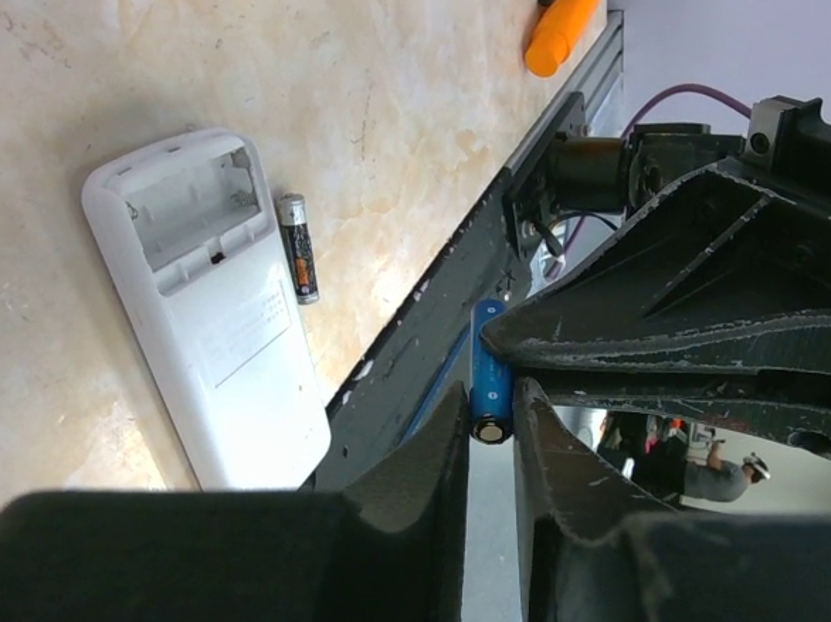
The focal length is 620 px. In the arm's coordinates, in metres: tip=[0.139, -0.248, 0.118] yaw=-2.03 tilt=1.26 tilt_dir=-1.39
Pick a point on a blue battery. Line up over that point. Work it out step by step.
Blue battery: at (491, 384)
Going straight down, the gripper lands at: (209, 348)
Offset right in the picture ≈ -0.003 m
Offset up in the picture ≈ 0.003 m
Picture right, in the arm's axes = (cos(yaw), sin(yaw)) = (cos(-2.03), sin(-2.03)) = (-0.443, -0.896)
Picture up, in the arm's axes = (-sin(yaw), cos(yaw)) = (0.896, -0.443)
Move = offset right × picture right + offset up × picture up = -0.003 × (-0.443, -0.896) + 0.003 × (0.896, -0.443) = (0.004, 0.001) m
Target = tip + move = (0.139, -0.248) + (0.004, 0.001) = (0.143, -0.247) m
Distance to move = √(0.004² + 0.001²) = 0.004 m
Lined up to begin with (within 0.02 m)? 0.004 < 0.02, so yes
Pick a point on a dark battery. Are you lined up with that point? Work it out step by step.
Dark battery: at (291, 203)
Going straight down, the gripper lands at: (209, 348)
Offset right in the picture ≈ 0.052 m
Offset up in the picture ≈ 0.038 m
Picture right, in the arm's axes = (cos(yaw), sin(yaw)) = (cos(-2.03), sin(-2.03)) = (-0.443, -0.896)
Picture up, in the arm's axes = (-sin(yaw), cos(yaw)) = (0.896, -0.443)
Move = offset right × picture right + offset up × picture up = 0.052 × (-0.443, -0.896) + 0.038 × (0.896, -0.443) = (0.011, -0.063) m
Target = tip + move = (0.139, -0.248) + (0.011, -0.063) = (0.150, -0.311) m
Distance to move = √(0.011² + (-0.063)²) = 0.064 m
Lined up (within 0.02 m)? 0.064 ≥ 0.02, so no
